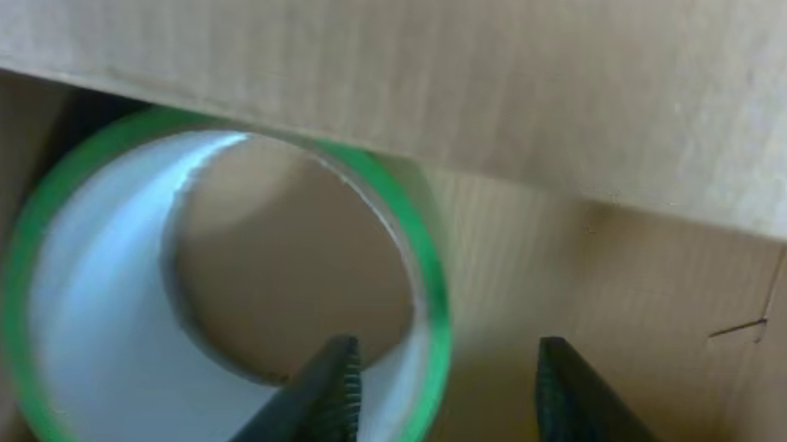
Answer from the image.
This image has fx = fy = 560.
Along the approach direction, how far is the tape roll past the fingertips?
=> 24 millimetres
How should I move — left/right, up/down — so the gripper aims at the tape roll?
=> 76 millimetres to the left, 37 millimetres down
